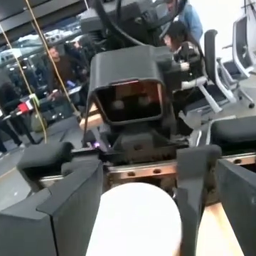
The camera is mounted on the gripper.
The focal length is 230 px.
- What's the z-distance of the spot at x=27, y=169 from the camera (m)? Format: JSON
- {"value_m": 0.176}
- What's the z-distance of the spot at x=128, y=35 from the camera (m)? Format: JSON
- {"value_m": 0.196}
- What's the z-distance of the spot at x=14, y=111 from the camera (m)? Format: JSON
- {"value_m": 4.309}
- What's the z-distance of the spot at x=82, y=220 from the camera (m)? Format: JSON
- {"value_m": 0.082}
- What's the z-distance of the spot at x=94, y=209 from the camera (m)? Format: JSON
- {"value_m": 0.095}
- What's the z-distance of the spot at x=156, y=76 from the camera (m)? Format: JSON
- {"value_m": 0.143}
